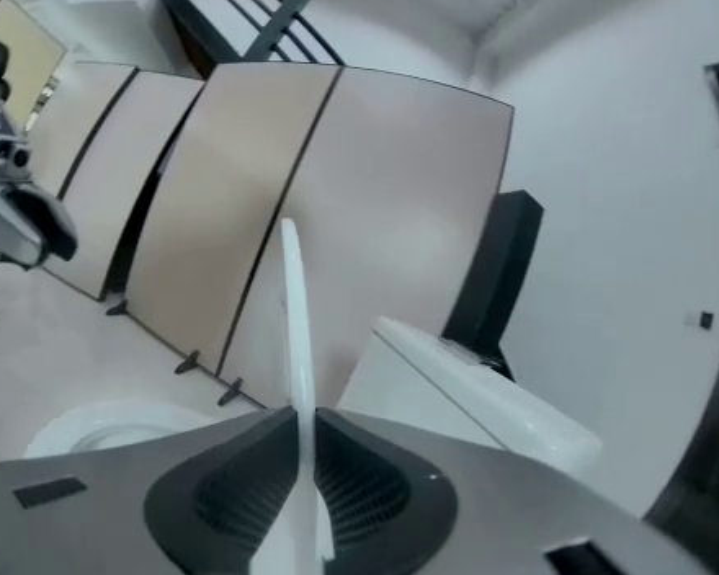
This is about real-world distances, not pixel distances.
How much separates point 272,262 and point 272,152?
22.07 inches

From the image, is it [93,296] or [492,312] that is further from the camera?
[93,296]

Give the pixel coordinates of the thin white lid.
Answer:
(291,345)

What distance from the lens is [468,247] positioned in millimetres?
992

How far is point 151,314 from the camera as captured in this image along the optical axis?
112.6cm

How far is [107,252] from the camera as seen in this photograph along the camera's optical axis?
1.081 meters

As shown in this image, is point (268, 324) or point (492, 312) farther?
point (268, 324)

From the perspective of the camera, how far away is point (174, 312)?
1114 millimetres

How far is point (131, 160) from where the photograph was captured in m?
1.112

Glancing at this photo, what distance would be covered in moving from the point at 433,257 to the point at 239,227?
0.903 m

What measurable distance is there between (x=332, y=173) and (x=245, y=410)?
3.855ft

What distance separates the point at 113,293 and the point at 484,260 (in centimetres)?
229.3

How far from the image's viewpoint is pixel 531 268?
2102 millimetres

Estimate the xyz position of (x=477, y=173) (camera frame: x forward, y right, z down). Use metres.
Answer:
(0.990, 0.523, -0.477)

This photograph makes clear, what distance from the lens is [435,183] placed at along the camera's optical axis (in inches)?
39.66

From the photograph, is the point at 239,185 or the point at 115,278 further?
the point at 115,278

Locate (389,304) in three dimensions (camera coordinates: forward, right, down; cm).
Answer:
(102.0, 12.4, 7.0)

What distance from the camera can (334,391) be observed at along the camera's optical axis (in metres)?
1.034
